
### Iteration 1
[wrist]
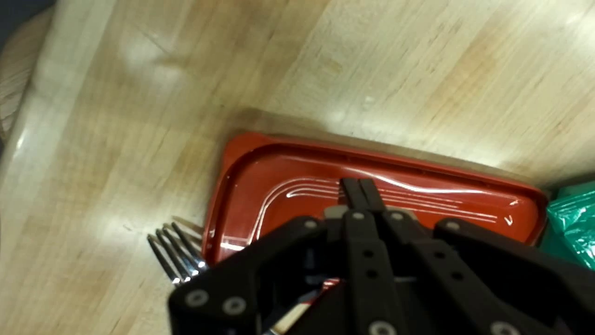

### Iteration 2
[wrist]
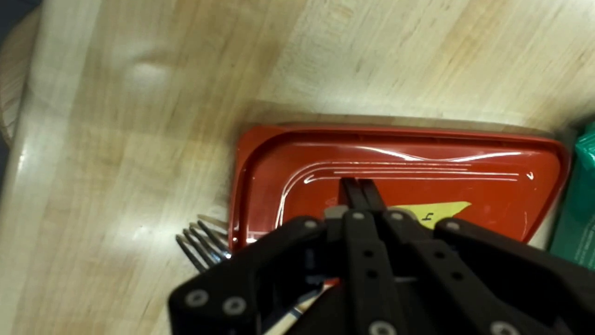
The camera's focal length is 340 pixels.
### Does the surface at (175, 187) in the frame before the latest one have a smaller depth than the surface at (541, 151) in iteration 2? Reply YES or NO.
YES

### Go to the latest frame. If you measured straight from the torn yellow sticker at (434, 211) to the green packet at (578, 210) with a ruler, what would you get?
~0.117 m

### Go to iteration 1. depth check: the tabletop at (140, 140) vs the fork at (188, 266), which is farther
the fork

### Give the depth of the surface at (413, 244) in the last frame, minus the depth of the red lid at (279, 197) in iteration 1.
-0.094 m

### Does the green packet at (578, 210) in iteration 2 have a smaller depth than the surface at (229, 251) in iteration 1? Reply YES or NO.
NO

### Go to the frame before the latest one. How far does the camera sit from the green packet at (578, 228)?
~0.224 m

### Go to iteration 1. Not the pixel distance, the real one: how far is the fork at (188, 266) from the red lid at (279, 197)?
~0.073 m

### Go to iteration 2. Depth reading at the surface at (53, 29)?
~0.143 m

